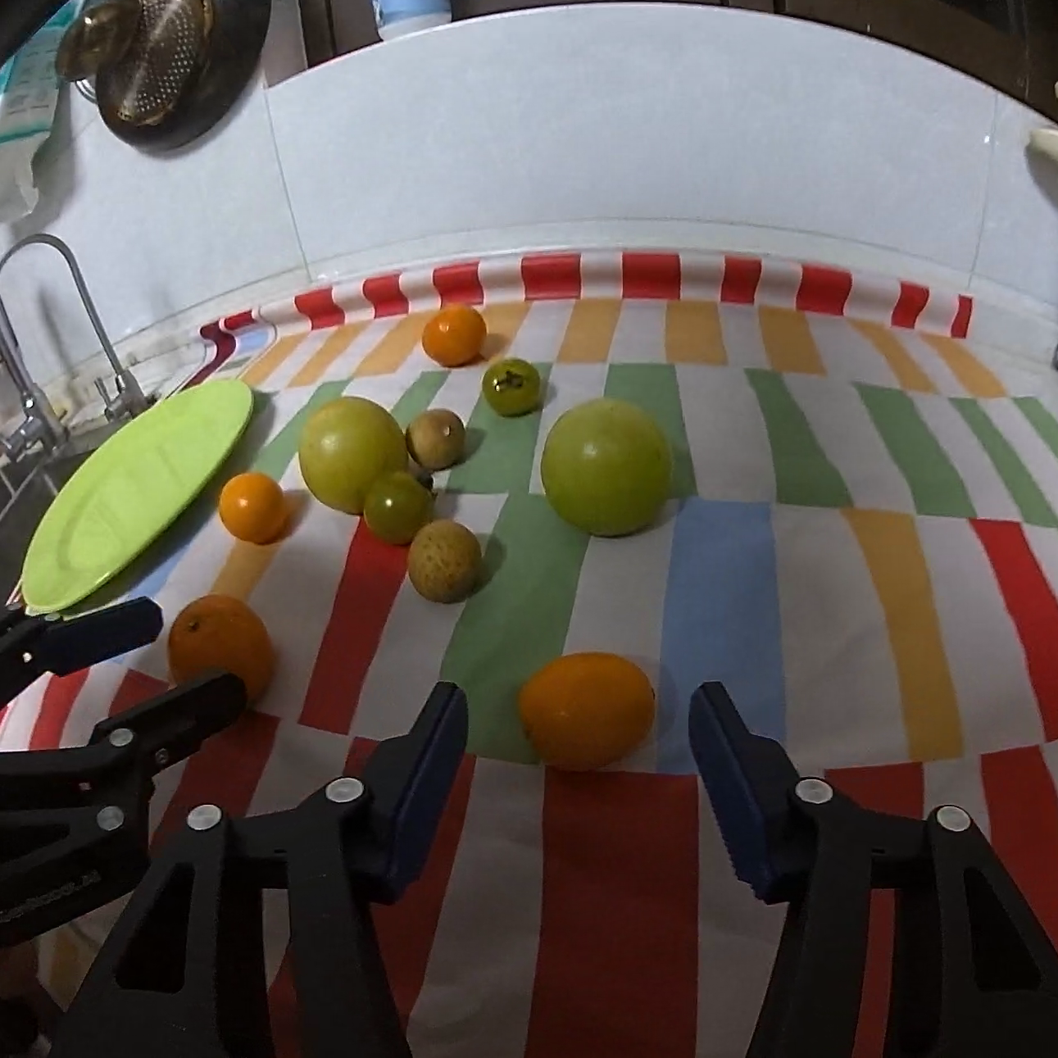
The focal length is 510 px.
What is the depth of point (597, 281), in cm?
33.8
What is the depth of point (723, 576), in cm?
17.3
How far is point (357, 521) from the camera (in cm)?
20.6
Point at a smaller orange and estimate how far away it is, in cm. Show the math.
Location: (588, 710)
Edges: (524, 733), (653, 685)
Apparent size = √((653 − 524)² + (733 − 685)²) = 138 px
Actual size ≈ 3.5 cm
Distance from the camera = focal length × actual size ÷ apparent size = 510 × 3.5 ÷ 138 = 12.9 cm
